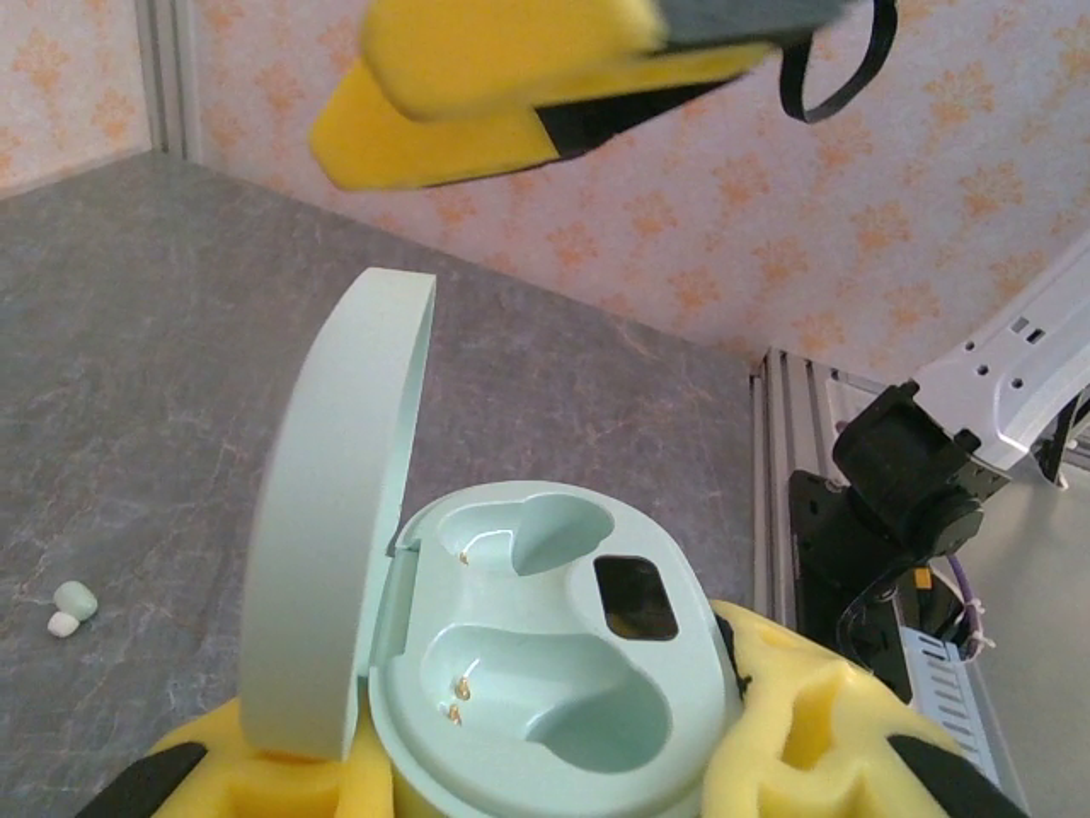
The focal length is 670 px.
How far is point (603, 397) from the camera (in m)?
0.589
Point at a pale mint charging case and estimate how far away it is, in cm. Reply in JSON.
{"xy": [516, 708], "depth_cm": 7.0}
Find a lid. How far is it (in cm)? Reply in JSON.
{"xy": [327, 515], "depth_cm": 5.7}
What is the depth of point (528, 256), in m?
0.754
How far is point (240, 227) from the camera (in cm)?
66.0
